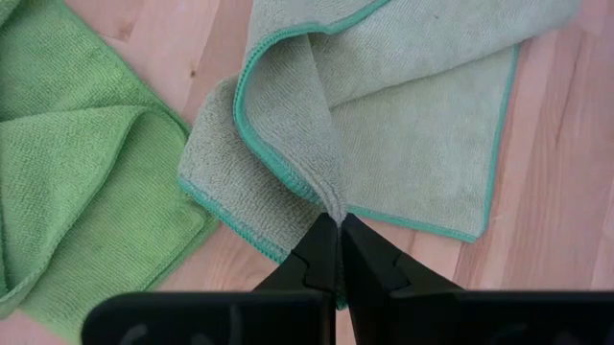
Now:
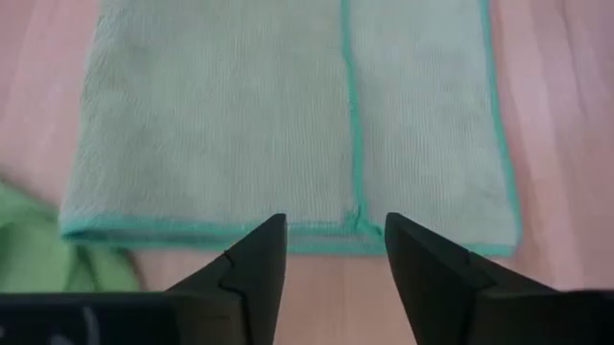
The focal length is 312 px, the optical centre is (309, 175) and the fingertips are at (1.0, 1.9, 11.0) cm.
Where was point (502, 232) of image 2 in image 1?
[472, 226]
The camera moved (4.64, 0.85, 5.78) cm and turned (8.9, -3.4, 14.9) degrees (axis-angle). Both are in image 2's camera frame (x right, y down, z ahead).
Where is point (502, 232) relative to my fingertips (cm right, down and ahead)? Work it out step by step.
In image 1: (472, 226)
Lens distortion: small
Corrected for the turn = (472, 226) rotated by (-8.9, 3.4, -14.9) degrees = (516, 230)
Shift in x = 516 - 502 = 14 px
Pixels from centre = 516 - 309 = 207 px
Depth = (focal length * move right - pixels from centre * move ahead) / shift = (312 * 4.64 - 207 * 5.78) / 14 = (1447.68 - 1196.46) / 14 = 251.22 / 14 = 17.9 cm
Right of the camera = (x - centre x) * depth / focal length = (502 - 309) * 17.9 / 312 = 11.1 cm
Down from the camera = (y - centre y) * depth / focal length = (232 - 175) * 17.9 / 312 = 3.3 cm
From the fingertips = (right, down, depth) - fingertips = (11.1, 3.3, 17.9) - (1.0, 1.9, 11.0) = (10.1, 1.4, 6.9) cm
Would the fingertips close on that exact spot? no
